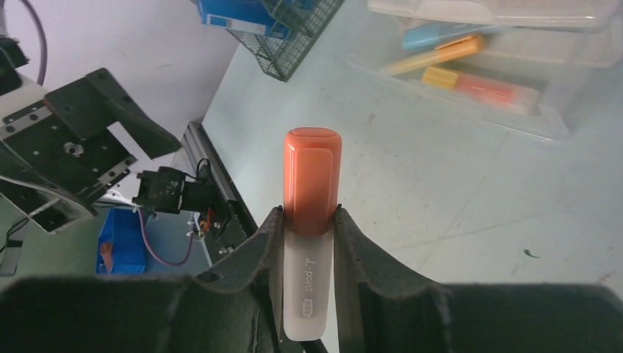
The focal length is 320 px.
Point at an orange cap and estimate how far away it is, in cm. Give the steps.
Pixel: (312, 143)
Edge pixels: (284, 181), (338, 181)
Apparent size = 338 − 284 = 54 px
Actual size ≈ 2.2 cm
Depth = focal length × actual size ÷ apparent size = 320 × 2.2 ÷ 54 = 13.0 cm
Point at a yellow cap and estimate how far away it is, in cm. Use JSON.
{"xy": [442, 77], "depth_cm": 33.2}
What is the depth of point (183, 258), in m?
0.756
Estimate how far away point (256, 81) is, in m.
0.677
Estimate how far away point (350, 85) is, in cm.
46.7
